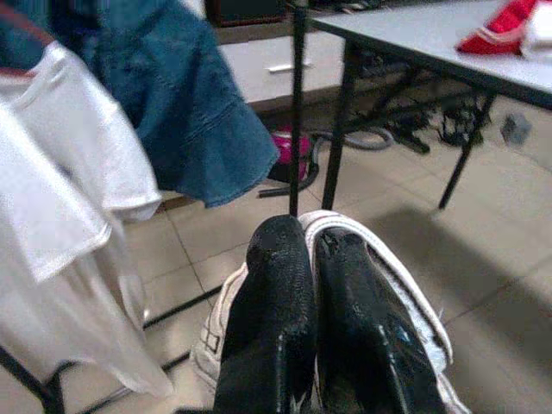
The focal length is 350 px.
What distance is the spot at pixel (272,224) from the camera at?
Roughly 9cm.
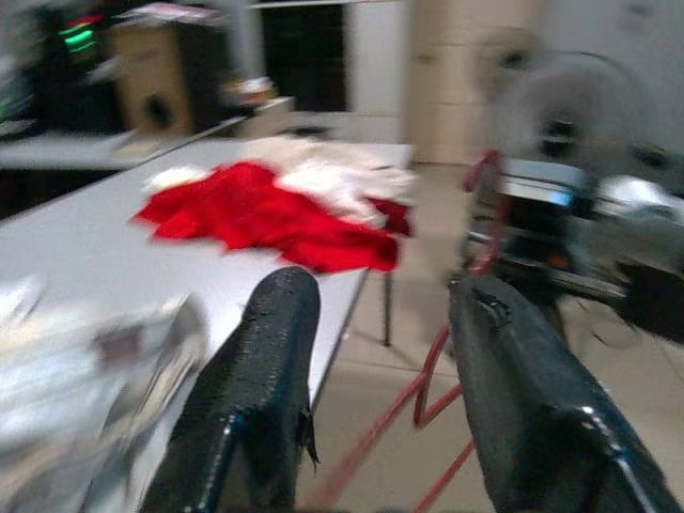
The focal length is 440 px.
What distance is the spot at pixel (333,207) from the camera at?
Roughly 74cm.
